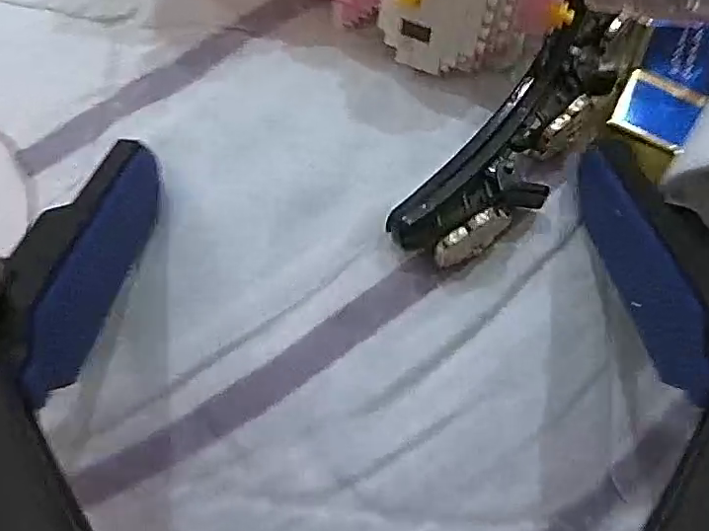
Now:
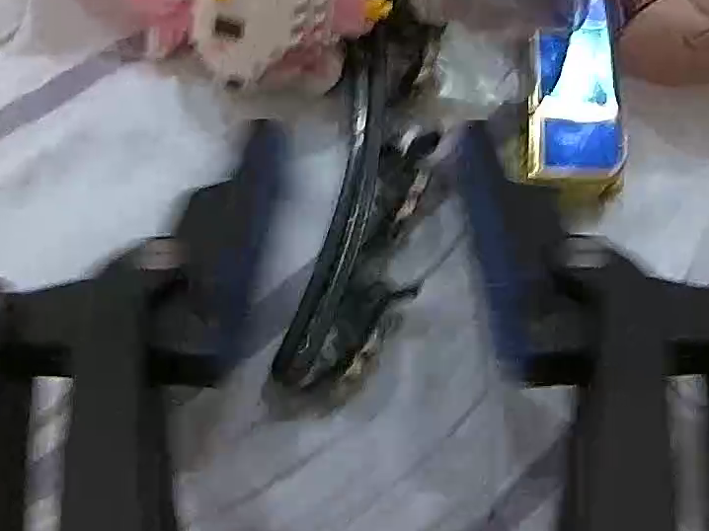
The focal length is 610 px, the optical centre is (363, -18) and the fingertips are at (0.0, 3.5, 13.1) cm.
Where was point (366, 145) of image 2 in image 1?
[505, 123]
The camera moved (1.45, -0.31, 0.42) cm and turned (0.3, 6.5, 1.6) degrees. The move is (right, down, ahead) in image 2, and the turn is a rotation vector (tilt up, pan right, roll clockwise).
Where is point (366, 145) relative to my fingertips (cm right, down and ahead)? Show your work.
Match in image 1: (505, 123)
Lens distortion: small
Without the rotation = (505, 123) rotated by (-0.3, -6.5, -1.6) degrees = (438, 121)
Disparity in x = 438 − 366 = 72 px
Pixels from centre = 438 − 363 = 75 px
Depth = (focal length × move right − pixels from centre × move ahead) ÷ disparity = (610 × 1.45 − 75 × 0.42) ÷ 72 = (884.5 − 31.5) ÷ 72 = 853 ÷ 72 = 11.8 cm
Right of the camera = (x − centre x) × depth ÷ focal length = (366 − 363) × 11.8 ÷ 610 = 0.1 cm
Down from the camera = (y − centre y) × depth ÷ focal length = (145 − (-18)) × 11.8 ÷ 610 = 3.2 cm
Offset = (right, down, depth) − fingertips = (0.1, 3.2, 11.8) − (0.0, 3.5, 13.1) = (0.1, -0.3, -1.3) cm
If I closed now, would that point be between the fingertips? yes
